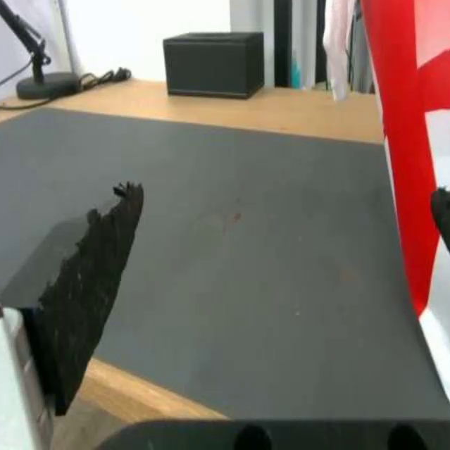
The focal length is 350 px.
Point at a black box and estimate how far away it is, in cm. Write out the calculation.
Position in the image: (205, 63)
Endpoints: (165, 65), (263, 65)
Size in pixels = 263 - 165 = 98 px
True size ≈ 22.6 cm
Depth = focal length · true size / size in pixels = 350 · 22.6 / 98 = 80.7 cm
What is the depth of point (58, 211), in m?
0.414
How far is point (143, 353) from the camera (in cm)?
25.3
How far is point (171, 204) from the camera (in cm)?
41.6
